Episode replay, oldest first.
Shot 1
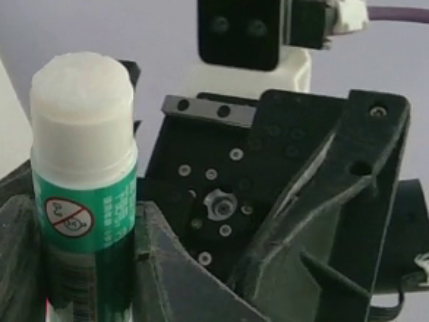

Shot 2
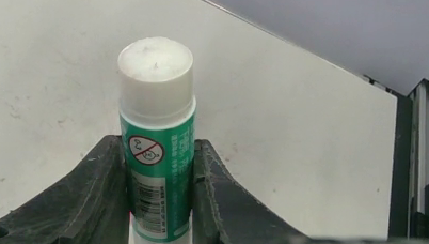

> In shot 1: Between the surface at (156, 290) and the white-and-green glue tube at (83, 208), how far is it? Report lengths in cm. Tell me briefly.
approx 2.6 cm
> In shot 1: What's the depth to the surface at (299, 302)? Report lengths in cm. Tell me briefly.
Looks like 21.7 cm.
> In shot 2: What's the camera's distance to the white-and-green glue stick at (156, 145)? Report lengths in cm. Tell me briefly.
11.4 cm.
